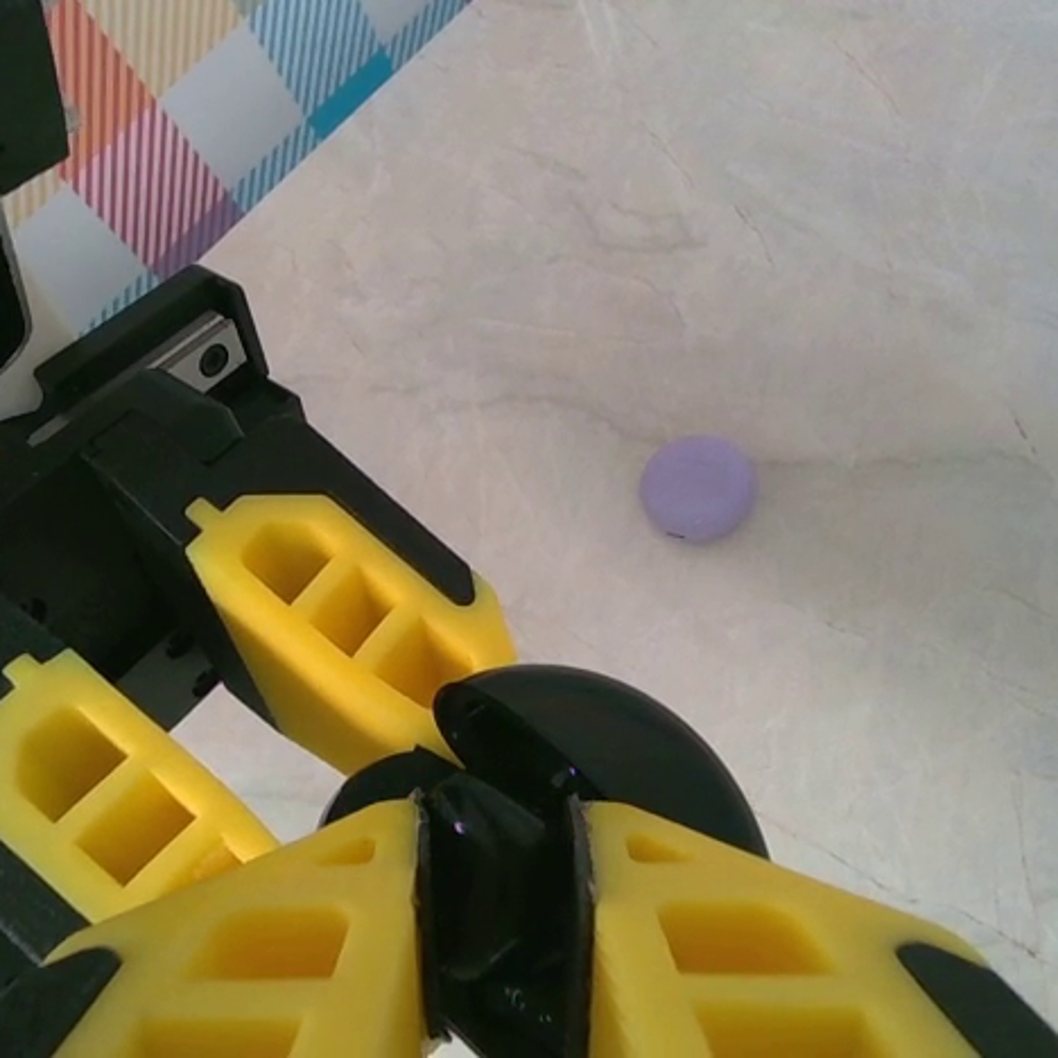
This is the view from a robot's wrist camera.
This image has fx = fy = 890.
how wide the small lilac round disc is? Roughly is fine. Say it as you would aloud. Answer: Fifty millimetres.
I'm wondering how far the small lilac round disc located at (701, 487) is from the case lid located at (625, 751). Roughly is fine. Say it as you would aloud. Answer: Three hundred five millimetres.
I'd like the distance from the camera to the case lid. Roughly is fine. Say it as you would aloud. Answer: Ninety-five millimetres.
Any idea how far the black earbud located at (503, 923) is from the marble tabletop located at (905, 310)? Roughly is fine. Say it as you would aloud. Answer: Four hundred seven millimetres.
